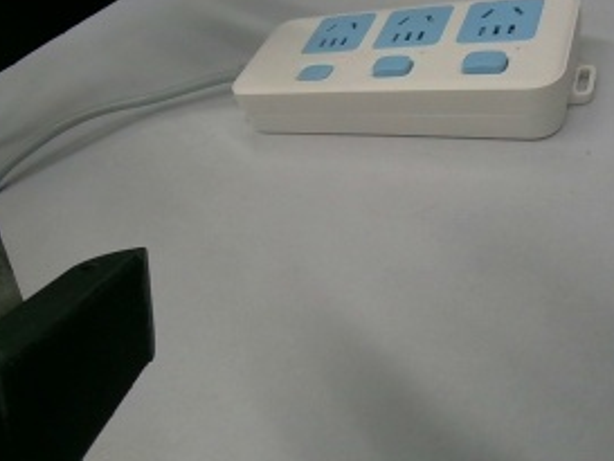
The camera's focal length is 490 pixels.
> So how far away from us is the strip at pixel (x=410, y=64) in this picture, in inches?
8.5 inches
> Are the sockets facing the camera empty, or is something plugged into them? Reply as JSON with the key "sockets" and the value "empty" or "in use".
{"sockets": "empty"}
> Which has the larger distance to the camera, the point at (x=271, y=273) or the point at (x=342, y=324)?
the point at (x=271, y=273)
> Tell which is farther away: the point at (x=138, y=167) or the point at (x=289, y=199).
the point at (x=138, y=167)
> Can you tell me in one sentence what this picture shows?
A white power strip with light blue sockets and switches lies on a pale surface, its cord trailing off to the left, with a dark gripper finger at the lower left.
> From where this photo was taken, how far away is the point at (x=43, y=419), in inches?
2.6 inches
